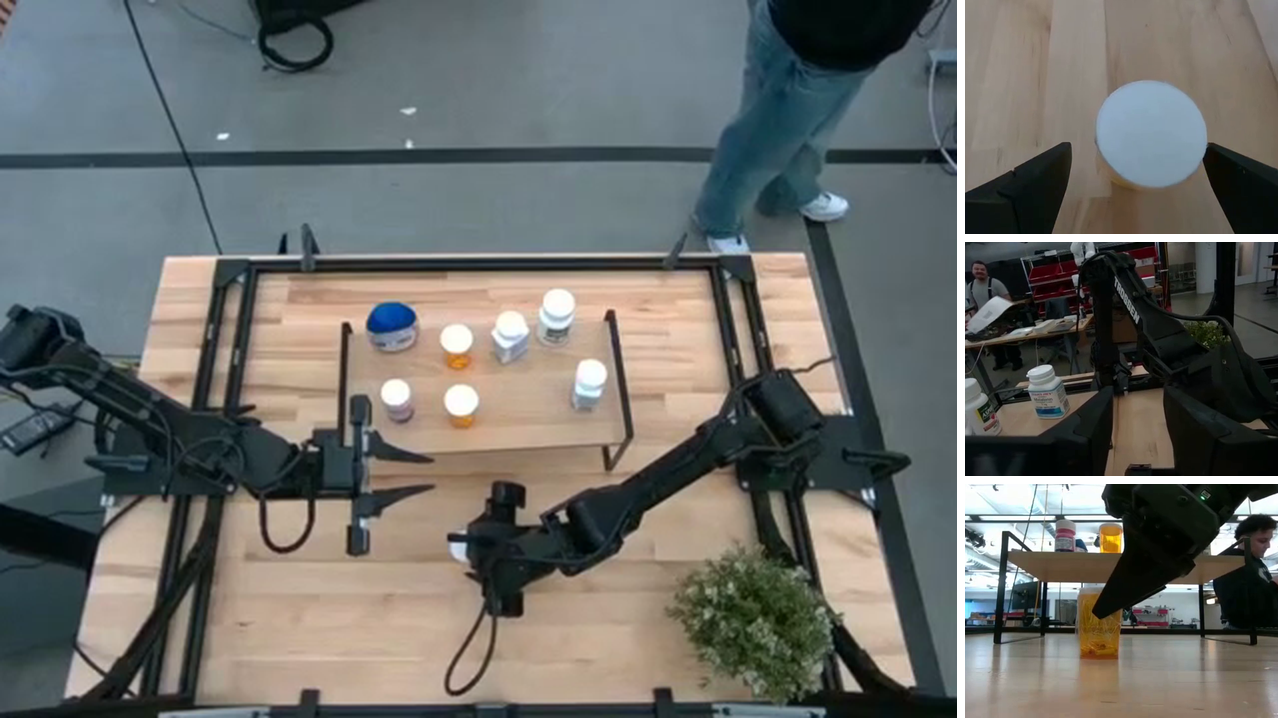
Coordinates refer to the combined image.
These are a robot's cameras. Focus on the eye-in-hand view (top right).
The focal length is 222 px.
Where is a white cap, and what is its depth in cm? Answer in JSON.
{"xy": [1152, 133], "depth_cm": 8.6}
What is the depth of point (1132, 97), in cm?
9.0
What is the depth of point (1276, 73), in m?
0.18
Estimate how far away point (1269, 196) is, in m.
0.07
